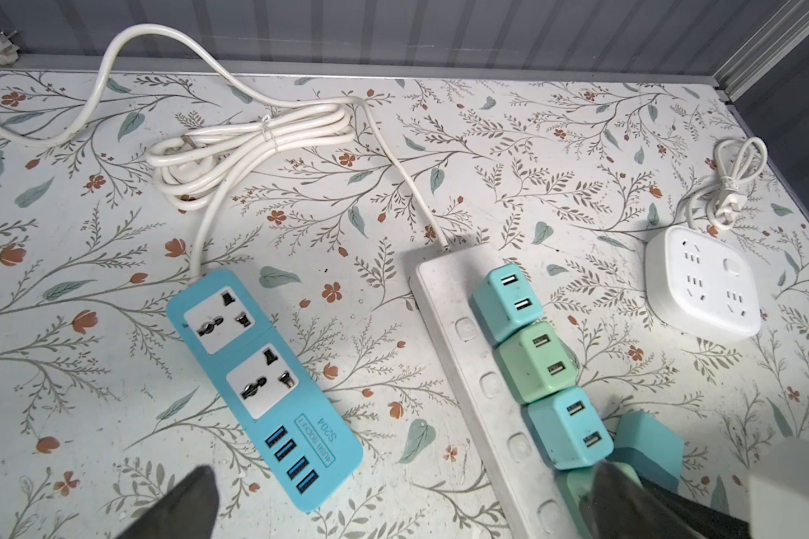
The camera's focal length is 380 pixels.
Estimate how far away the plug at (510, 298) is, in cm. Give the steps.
Actual size ≈ 4.2 cm
Edge pixels: (479, 317), (530, 287)
Apparent size = √((530 − 479)² + (317 − 287)²) = 59 px
Depth = focal length × actual size / apparent size = 380 × 4.2 / 59 = 27.1 cm
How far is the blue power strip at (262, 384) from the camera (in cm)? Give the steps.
Actual size ≈ 15.7 cm
Edge pixels: (191, 286), (337, 487)
Apparent size = √((337 − 191)² + (487 − 286)²) = 248 px
Depth = focal length × actual size / apparent size = 380 × 15.7 / 248 = 24.1 cm
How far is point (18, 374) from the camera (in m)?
0.24
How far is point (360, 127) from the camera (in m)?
0.39
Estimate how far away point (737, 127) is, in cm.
53.4
